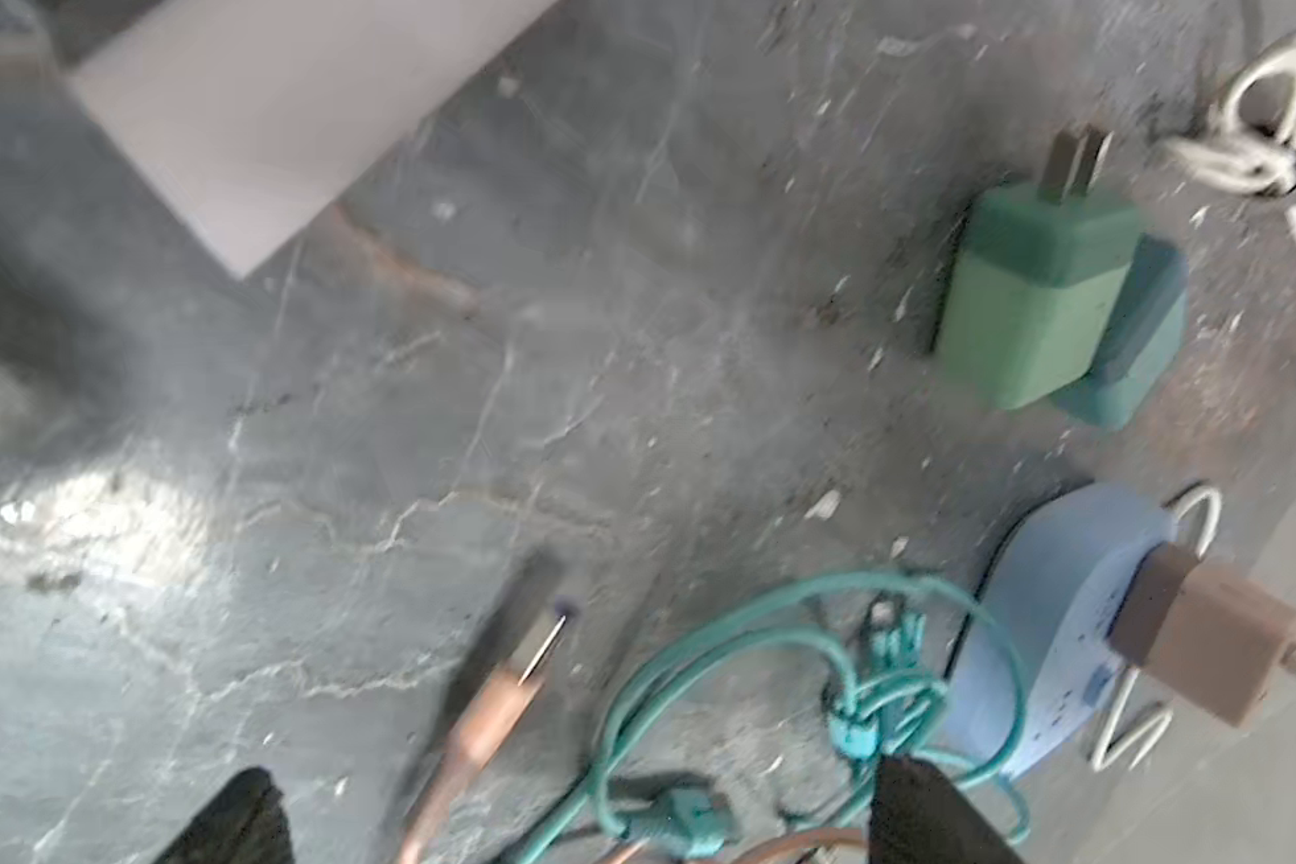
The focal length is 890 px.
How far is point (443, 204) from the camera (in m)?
0.128
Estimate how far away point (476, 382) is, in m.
0.144
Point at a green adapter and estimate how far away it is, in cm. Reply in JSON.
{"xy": [1049, 243], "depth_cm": 20.1}
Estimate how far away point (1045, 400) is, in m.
0.293
